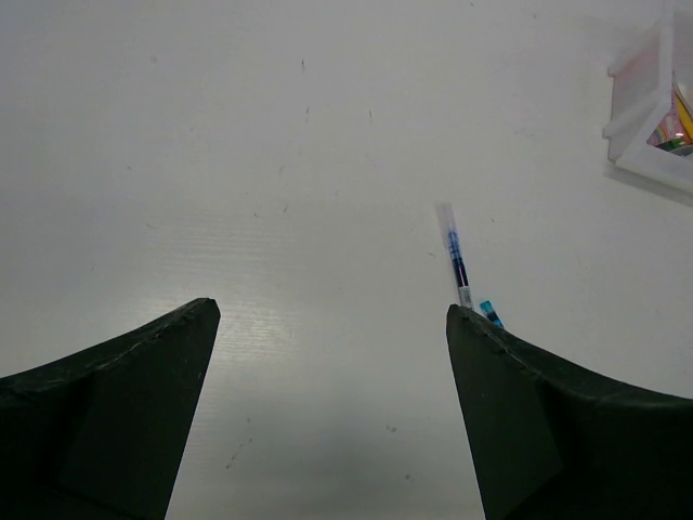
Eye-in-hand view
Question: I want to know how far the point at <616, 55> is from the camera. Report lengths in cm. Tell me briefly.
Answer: About 51.1 cm.

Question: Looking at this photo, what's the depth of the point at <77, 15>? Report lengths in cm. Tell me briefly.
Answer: Close to 39.6 cm.

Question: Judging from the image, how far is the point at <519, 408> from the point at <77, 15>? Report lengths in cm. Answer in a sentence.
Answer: They're about 49.9 cm apart.

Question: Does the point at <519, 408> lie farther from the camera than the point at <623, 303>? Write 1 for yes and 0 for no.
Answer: 0

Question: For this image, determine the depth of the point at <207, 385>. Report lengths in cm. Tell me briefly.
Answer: Approximately 33.7 cm.

